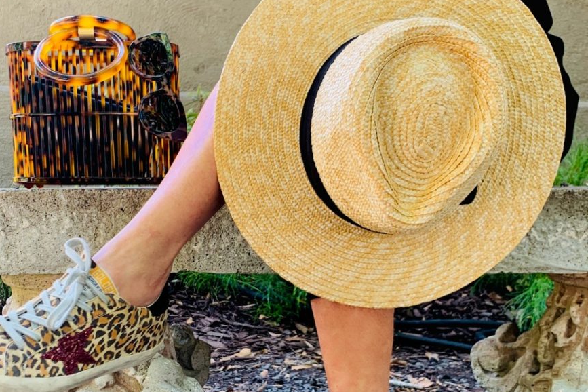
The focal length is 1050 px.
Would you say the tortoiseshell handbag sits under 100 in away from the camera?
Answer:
yep
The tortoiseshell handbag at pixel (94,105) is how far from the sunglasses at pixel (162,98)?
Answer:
roughly 3.4 in
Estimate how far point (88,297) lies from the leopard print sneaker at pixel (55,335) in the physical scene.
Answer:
roughly 2.2 in
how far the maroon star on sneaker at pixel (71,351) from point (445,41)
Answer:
roughly 20.3 in
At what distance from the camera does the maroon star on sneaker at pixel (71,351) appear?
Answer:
roughly 46.0 in
